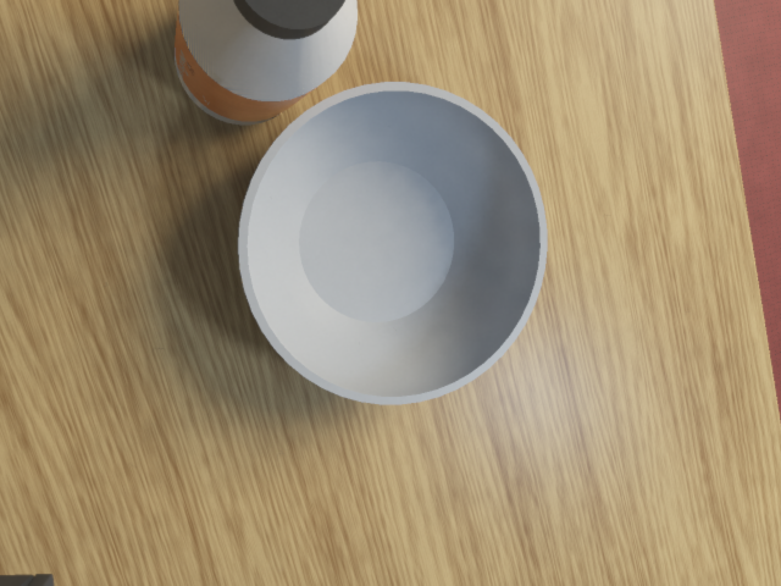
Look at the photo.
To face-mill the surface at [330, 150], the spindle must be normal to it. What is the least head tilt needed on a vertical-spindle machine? 39 deg
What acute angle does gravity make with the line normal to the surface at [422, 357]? 48 deg
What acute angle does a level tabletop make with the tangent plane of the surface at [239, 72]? 63 deg
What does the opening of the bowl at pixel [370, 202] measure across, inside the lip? 12.2cm
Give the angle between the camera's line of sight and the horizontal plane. 72 deg
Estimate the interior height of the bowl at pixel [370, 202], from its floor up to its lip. 3.6cm
